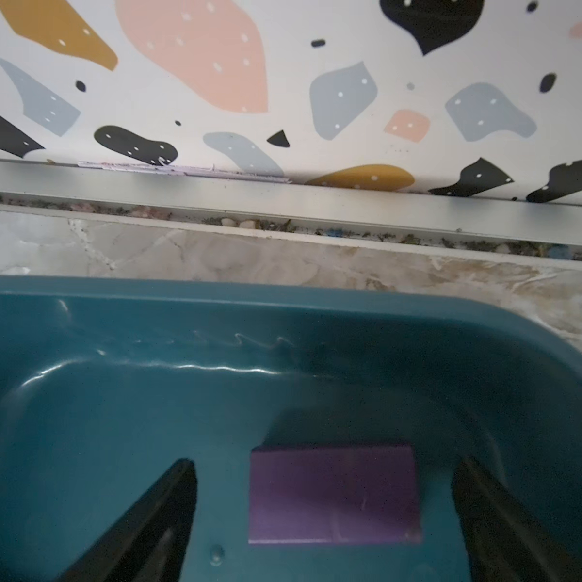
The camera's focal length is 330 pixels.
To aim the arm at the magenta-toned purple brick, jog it 0.1 cm to the left and 2.7 cm down.
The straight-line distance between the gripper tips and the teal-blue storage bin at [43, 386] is 14.1 cm.
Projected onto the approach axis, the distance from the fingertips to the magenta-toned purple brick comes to 1.2 cm.
